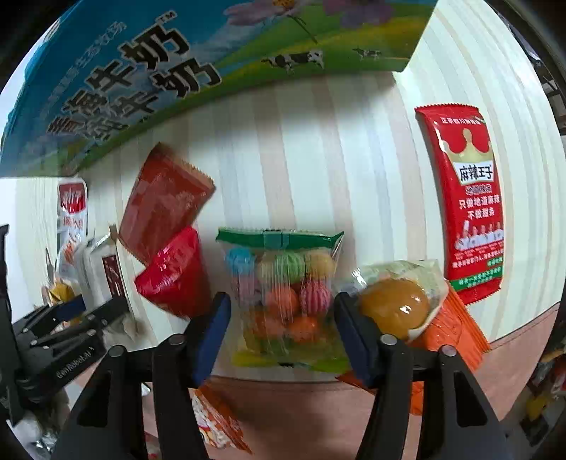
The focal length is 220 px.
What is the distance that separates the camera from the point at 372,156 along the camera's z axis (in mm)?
103

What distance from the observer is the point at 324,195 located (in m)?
0.110

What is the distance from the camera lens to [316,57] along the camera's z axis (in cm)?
8.5

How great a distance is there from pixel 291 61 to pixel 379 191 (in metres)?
0.086

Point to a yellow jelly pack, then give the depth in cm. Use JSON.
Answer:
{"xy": [396, 304], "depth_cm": 9.2}

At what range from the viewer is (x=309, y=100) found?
0.101 meters

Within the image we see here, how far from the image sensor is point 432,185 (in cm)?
9.9

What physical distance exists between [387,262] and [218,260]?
97 millimetres

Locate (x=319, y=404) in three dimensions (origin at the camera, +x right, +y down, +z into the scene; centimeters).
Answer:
(3.0, 12.7, 13.2)

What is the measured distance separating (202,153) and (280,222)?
2.44 inches

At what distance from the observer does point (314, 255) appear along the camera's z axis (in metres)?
0.109

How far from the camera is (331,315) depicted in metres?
0.108

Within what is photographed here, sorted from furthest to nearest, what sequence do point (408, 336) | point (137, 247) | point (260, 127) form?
1. point (137, 247)
2. point (260, 127)
3. point (408, 336)

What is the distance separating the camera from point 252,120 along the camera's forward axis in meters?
0.107

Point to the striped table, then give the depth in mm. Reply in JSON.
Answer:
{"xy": [301, 159], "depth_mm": 109}

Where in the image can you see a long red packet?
(471, 205)

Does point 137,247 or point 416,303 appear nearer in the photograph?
point 416,303

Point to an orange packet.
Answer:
(456,329)

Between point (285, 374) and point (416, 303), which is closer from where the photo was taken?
point (416, 303)

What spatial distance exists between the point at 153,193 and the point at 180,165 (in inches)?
1.10

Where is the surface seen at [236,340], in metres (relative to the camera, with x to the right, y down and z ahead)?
(-0.031, 0.070, 0.137)
